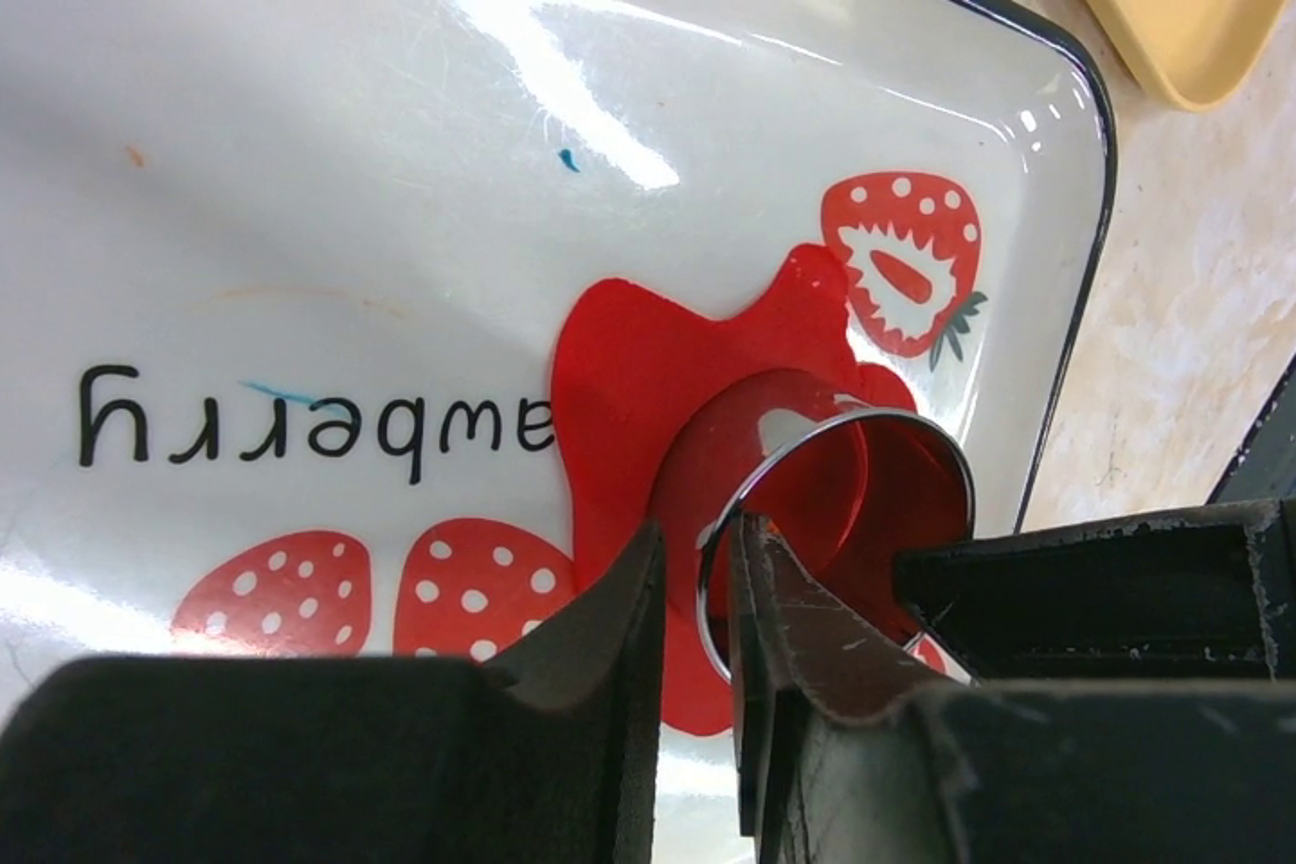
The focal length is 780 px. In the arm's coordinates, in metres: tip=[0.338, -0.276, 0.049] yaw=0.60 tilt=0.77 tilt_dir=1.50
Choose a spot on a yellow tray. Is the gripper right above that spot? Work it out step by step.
Yellow tray: at (1190, 44)
Where the gripper would land: (694, 524)
Error right in the image ≈ 0.192 m
Error up in the image ≈ 0.107 m
Image right, in the arm's axes = (cos(yaw), sin(yaw)) = (cos(0.60), sin(0.60)) = (0.825, 0.565)
Image up, in the arm's axes = (-sin(yaw), cos(yaw)) = (-0.565, 0.825)
Move = error right · image right + error up · image up = 0.192 · (0.825, 0.565) + 0.107 · (-0.565, 0.825) = (0.098, 0.197) m
Goal = tip + move = (0.338, -0.276) + (0.098, 0.197) = (0.436, -0.079) m
Length of the move = √(0.098² + 0.197²) = 0.220 m
Lined up (within 0.02 m)? 0.220 ≥ 0.02, so no
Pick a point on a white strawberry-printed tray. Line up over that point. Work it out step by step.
White strawberry-printed tray: at (294, 202)
Where the gripper would land: (694, 524)
Error right in the image ≈ -0.061 m
Error up in the image ≈ 0.061 m
Image right, in the arm's axes = (cos(yaw), sin(yaw)) = (cos(0.60), sin(0.60)) = (0.825, 0.565)
Image up, in the arm's axes = (-sin(yaw), cos(yaw)) = (-0.565, 0.825)
Move = error right · image right + error up · image up = -0.061 · (0.825, 0.565) + 0.061 · (-0.565, 0.825) = (-0.085, 0.016) m
Goal = tip + move = (0.338, -0.276) + (-0.085, 0.016) = (0.253, -0.260) m
Length of the move = √((-0.085)² + 0.016²) = 0.086 m
Lined up to begin with (within 0.02 m)? 0.086 ≥ 0.02, so no
